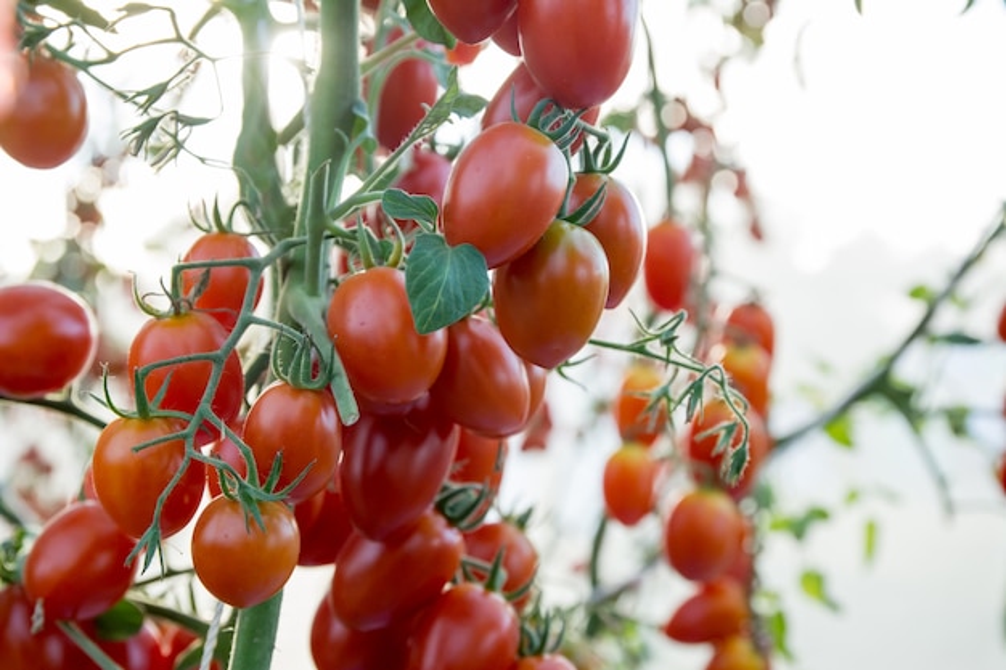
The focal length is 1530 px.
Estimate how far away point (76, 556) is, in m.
0.56
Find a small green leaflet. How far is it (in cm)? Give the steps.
Position in the image: (444, 281)
Opposite edges: (431, 331), (450, 246)
Apparent size = sqrt((450 - 431)^2 + (331 - 246)^2) = 87 px
Physical size ≈ 2.5 cm
Distance = focal length * physical size / apparent size = 1530 * 2.5 / 87 = 44.0 cm
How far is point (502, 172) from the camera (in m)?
0.44
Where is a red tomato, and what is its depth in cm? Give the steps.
Position in the image: (503, 192)
Opposite edges: (473, 245), (537, 130)
Apparent size = sqrt((537 - 473)^2 + (245 - 130)^2) = 132 px
Physical size ≈ 3.9 cm
Distance = focal length * physical size / apparent size = 1530 * 3.9 / 132 = 45.2 cm
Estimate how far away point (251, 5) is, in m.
0.54
